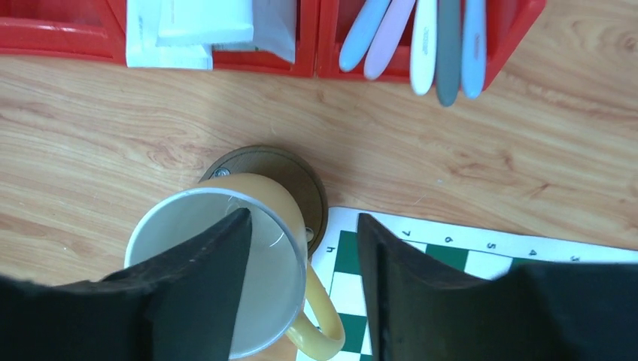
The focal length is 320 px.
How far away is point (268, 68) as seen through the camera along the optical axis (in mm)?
219

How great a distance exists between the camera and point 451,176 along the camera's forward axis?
0.264 meters

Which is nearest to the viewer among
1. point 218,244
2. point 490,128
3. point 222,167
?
point 218,244

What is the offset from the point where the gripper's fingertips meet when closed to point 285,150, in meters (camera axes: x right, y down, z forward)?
(-0.016, -0.038, 0.086)

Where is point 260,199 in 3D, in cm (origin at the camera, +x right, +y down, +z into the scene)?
(-2.5, 1.0, 14.8)

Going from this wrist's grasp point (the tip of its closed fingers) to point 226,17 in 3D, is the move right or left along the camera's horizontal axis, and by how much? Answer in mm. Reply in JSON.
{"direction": "left", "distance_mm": 36}

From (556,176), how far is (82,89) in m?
0.389

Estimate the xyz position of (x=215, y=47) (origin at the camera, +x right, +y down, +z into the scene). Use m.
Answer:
(-0.061, -0.080, 0.195)

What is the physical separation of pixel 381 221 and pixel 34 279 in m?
0.304

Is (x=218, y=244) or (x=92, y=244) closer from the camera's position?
(x=218, y=244)

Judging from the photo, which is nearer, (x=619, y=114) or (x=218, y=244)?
(x=218, y=244)

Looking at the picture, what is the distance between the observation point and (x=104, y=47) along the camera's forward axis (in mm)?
213

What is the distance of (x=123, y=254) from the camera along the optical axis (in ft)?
0.901

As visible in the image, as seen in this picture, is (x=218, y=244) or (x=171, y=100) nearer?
(x=218, y=244)

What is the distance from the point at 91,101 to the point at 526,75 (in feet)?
1.130

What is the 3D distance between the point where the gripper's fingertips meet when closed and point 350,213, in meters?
0.123

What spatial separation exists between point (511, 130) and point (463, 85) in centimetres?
9.0

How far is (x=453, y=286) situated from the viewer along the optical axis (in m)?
0.062

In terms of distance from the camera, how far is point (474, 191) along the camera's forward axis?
10.46 inches

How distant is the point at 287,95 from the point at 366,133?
69 mm

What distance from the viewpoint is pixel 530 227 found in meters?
0.270

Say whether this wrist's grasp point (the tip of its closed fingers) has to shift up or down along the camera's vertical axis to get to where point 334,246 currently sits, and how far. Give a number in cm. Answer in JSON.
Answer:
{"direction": "down", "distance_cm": 3.9}

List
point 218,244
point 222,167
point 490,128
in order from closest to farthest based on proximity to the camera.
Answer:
point 218,244
point 222,167
point 490,128

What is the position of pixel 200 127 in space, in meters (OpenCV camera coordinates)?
(-0.092, -0.041, 0.258)

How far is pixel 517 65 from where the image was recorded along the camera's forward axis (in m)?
0.250

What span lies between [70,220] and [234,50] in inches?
8.14

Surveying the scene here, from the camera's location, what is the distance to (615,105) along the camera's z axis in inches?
10.03
